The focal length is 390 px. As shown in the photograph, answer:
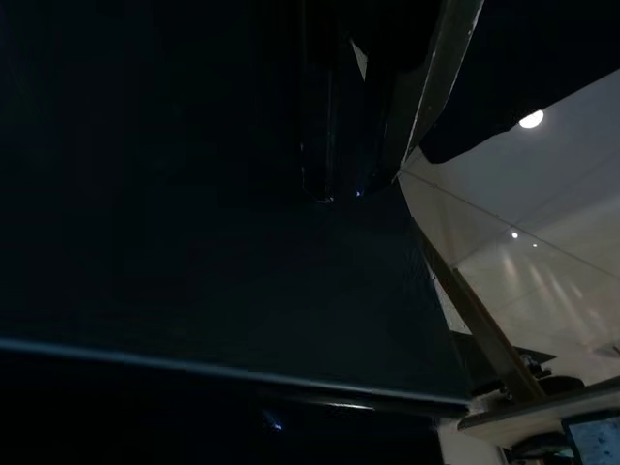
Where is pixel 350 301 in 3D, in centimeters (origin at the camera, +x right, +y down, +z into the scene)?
(1.0, 1.6, 9.7)

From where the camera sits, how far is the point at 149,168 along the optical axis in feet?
0.321

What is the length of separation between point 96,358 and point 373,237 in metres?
0.073

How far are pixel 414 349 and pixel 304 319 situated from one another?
2.9cm

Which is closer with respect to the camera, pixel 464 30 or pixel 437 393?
pixel 464 30

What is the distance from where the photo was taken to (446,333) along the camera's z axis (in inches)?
3.94

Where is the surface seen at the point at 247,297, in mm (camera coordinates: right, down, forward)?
(-15, 13, 89)

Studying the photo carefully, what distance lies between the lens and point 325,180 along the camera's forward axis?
90 mm

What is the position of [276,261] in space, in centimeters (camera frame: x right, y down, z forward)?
(-0.9, 0.5, 9.5)

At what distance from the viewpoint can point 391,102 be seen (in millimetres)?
69

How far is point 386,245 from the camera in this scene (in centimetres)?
10.9

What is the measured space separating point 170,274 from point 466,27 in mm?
76

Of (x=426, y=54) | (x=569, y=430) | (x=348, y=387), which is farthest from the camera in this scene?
(x=569, y=430)

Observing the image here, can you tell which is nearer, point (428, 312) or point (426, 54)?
point (426, 54)

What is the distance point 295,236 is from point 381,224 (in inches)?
1.07

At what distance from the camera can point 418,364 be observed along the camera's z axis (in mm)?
94

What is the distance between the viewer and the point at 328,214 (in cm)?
10.6

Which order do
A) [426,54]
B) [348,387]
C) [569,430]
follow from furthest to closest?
[569,430] > [348,387] > [426,54]

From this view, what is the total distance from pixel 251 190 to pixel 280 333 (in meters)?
0.038

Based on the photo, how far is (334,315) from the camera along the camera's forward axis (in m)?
0.094

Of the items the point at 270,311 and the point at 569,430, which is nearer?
the point at 270,311

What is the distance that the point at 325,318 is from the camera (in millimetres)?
93

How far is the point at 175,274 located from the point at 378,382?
5.3 centimetres
